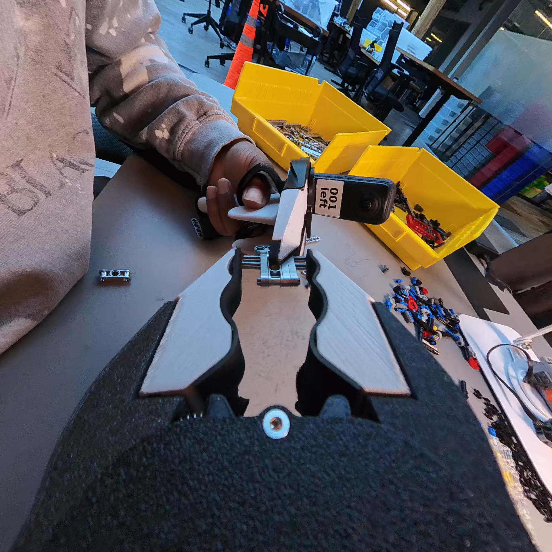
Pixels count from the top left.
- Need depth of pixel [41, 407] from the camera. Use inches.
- about 5.5 inches
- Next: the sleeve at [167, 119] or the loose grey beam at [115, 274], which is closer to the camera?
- the loose grey beam
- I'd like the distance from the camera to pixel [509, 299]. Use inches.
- about 19.4 inches
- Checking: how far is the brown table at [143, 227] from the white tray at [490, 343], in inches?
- about 19.9 inches
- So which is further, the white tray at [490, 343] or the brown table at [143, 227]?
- the white tray
